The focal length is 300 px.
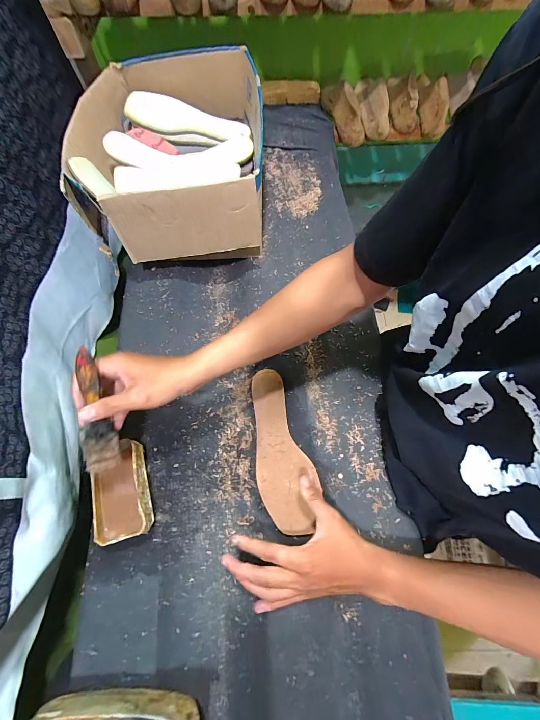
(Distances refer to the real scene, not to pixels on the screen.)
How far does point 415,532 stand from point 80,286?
0.855m

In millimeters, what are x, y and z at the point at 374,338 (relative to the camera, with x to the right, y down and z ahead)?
(185, -38, 530)

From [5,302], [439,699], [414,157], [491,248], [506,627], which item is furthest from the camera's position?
[414,157]

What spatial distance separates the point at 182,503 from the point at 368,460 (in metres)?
0.287

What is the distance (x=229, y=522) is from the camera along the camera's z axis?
17.53 inches

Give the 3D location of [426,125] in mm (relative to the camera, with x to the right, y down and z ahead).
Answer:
(393, -592, 752)

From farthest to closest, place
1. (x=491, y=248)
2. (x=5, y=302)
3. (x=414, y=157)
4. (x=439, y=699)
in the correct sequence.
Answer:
(x=414, y=157) > (x=5, y=302) > (x=439, y=699) > (x=491, y=248)

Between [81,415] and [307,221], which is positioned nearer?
[81,415]

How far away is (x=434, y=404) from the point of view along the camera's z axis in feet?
1.014

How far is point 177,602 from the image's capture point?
402 millimetres

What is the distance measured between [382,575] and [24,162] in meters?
0.871

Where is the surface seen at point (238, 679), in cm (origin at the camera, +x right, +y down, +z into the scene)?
(-4.1, 41.3, 38.6)

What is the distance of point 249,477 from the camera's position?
45.9 centimetres

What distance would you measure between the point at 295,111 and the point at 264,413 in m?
0.778

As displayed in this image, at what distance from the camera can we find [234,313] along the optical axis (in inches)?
22.70

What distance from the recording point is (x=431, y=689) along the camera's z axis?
14.42 inches

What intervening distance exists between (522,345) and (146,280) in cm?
57.1

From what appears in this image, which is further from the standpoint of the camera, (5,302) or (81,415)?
(5,302)

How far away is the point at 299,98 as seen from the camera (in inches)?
30.83

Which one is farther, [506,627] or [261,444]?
[261,444]

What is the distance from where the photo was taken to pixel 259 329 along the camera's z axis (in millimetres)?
372

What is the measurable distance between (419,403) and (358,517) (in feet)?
0.698

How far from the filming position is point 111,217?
453mm
